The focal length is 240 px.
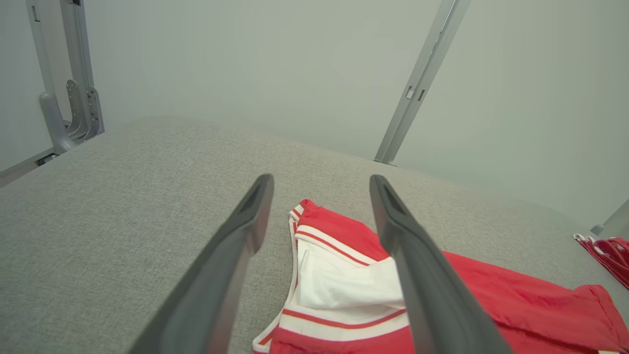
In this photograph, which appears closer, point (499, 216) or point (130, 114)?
point (499, 216)

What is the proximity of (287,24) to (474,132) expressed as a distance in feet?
1.89

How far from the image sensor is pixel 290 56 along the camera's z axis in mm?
590

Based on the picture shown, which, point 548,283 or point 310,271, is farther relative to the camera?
point 548,283

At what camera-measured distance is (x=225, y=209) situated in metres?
0.27

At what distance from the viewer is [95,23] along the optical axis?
565 mm

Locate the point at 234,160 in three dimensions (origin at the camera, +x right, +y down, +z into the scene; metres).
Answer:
(-0.120, -0.014, 0.356)

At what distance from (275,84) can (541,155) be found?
806 millimetres

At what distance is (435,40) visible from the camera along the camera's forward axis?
55.6 cm

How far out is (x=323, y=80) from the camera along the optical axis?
2.023ft

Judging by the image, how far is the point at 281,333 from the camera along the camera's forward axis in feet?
0.57

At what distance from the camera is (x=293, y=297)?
20.3 cm

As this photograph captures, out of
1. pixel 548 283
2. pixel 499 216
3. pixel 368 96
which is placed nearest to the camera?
pixel 548 283

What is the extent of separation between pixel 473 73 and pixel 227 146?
61.4 centimetres

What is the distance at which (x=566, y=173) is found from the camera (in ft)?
2.36

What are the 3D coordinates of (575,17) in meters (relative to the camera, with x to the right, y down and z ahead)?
(0.605, -0.355, 0.512)

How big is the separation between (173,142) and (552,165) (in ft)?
3.30

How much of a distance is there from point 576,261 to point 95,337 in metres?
0.62

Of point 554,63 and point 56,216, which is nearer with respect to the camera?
point 56,216

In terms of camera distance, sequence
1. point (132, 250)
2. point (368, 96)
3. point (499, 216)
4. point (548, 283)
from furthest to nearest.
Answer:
point (368, 96) > point (499, 216) > point (548, 283) > point (132, 250)

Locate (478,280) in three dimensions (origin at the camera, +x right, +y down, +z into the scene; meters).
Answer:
(0.190, 0.128, 0.272)

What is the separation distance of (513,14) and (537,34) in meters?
0.09

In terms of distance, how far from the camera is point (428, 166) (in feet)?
2.41
